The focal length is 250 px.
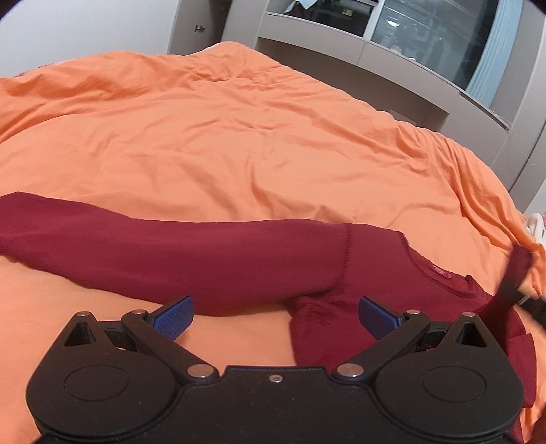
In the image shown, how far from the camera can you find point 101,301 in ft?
0.478

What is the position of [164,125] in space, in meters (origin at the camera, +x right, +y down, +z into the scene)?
(-0.230, -0.226, 0.451)

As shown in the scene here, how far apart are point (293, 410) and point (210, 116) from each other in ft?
2.054

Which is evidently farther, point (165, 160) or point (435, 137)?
point (435, 137)

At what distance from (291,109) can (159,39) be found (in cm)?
132.5

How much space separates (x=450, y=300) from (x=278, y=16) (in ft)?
5.978

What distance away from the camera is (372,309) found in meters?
0.122

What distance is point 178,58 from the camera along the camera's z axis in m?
0.678

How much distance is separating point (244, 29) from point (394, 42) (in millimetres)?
1398

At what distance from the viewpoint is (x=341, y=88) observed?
1.550 meters

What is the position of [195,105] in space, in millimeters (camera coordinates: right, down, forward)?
(-212, -335, 574)

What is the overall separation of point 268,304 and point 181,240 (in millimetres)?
106

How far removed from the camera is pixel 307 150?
557 mm

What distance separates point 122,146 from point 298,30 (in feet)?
5.051

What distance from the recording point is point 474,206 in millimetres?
633

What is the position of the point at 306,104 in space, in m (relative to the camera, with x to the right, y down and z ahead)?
(0.099, -0.451, 0.792)

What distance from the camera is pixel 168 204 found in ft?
0.984

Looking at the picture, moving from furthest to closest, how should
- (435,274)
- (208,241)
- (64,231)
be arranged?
1. (435,274)
2. (208,241)
3. (64,231)

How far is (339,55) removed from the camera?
1294 millimetres

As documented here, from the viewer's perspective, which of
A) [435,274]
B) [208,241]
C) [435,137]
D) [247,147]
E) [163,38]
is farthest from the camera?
[163,38]

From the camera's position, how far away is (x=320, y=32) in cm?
123.3

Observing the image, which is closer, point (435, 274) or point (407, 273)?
point (407, 273)

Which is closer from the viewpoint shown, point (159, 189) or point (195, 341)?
point (195, 341)
